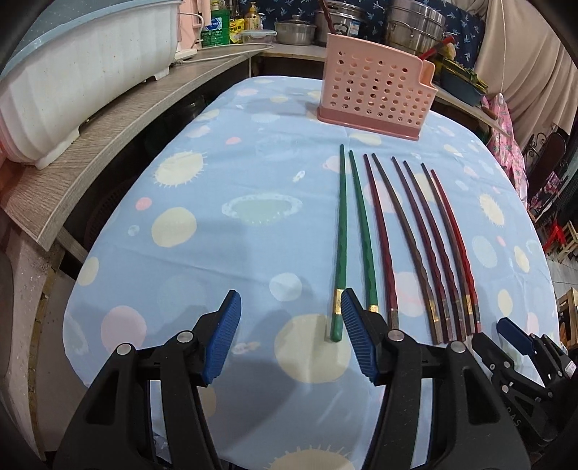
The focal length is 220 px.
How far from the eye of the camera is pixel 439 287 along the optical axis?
166mm

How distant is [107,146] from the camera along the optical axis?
0.17 meters

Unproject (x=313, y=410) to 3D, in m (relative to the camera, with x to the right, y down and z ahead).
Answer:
(0.016, 0.118, 0.114)

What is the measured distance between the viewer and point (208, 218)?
0.20 metres

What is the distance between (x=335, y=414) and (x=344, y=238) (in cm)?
14.5

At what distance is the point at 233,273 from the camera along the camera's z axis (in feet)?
0.56

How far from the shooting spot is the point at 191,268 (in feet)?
0.56

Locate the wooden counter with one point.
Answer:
(108, 122)

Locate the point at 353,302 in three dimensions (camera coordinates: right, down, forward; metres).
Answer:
(0.031, 0.033, 0.103)

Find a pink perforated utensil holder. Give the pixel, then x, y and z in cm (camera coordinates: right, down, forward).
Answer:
(375, 86), at (12.8, -21.9, 25.8)

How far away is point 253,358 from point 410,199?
22.6 centimetres

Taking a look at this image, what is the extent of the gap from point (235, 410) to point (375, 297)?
13.4cm

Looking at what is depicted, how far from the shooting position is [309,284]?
0.17 meters

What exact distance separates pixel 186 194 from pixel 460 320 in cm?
29.8

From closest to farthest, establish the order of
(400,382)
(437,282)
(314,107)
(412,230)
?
(400,382) < (437,282) < (412,230) < (314,107)

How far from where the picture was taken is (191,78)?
0.941 feet

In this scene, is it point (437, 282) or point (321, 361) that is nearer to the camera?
point (321, 361)

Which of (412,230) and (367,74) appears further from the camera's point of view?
(367,74)

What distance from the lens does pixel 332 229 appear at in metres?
0.20
